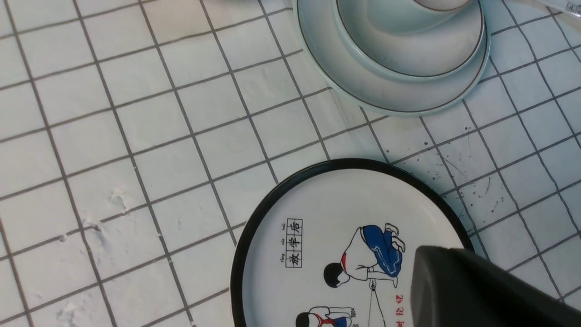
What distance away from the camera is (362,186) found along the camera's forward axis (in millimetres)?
327

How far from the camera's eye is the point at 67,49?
31.7 cm

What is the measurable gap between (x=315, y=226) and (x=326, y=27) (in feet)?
0.556

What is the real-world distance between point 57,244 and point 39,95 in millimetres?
111

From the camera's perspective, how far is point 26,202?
0.938ft

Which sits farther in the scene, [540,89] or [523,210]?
[540,89]

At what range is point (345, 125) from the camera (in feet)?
1.135

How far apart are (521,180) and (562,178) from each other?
43 mm

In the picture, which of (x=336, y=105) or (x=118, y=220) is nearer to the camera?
(x=118, y=220)

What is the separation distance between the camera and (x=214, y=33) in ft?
1.124

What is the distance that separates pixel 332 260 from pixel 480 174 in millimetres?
156

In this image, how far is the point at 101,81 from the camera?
31.6cm

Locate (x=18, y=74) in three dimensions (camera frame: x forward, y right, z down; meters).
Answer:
(0.306, -0.203, -0.070)

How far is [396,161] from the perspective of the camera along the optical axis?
1.140 ft

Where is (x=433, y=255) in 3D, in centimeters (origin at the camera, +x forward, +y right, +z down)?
(10.7, 3.7, 2.3)

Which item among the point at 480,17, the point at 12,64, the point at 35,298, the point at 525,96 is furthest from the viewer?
the point at 525,96

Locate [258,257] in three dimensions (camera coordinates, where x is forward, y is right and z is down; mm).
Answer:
(301, -25, 66)

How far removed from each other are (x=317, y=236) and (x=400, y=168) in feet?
0.281

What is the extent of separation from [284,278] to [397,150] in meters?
0.144

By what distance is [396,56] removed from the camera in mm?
357

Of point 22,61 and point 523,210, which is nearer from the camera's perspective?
point 22,61

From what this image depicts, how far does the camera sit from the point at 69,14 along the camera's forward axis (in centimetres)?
32.4

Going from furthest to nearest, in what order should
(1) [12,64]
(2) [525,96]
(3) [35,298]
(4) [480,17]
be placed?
(2) [525,96] > (4) [480,17] > (1) [12,64] > (3) [35,298]
